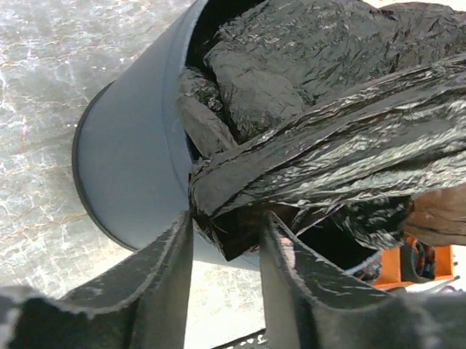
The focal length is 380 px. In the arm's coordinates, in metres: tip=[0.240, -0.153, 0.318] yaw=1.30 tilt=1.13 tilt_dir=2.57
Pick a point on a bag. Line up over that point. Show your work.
Bag: pixel (378, 109)
Where the gripper would land: (225, 218)
Offset right in the picture ~ 0.035 m
Offset up in the picture ~ 0.038 m
Picture right, in the arm's axes = (cos(yaw), sin(yaw)) = (cos(1.30), sin(1.30)) = (0.267, 0.964)
Picture up, in the arm's axes = (-sin(yaw), cos(yaw)) = (-0.964, 0.267)
Move = offset right * picture right + offset up * picture up = 0.035 * (0.267, 0.964) + 0.038 * (-0.964, 0.267) = (-0.027, 0.044) m
Target = tip + move = (0.240, -0.153) + (-0.027, 0.044) = (0.213, -0.109) m
Distance to move = sqrt((-0.027)**2 + 0.044**2) = 0.052 m
Lined up before the move (within 0.02 m)? 0.052 >= 0.02, so no
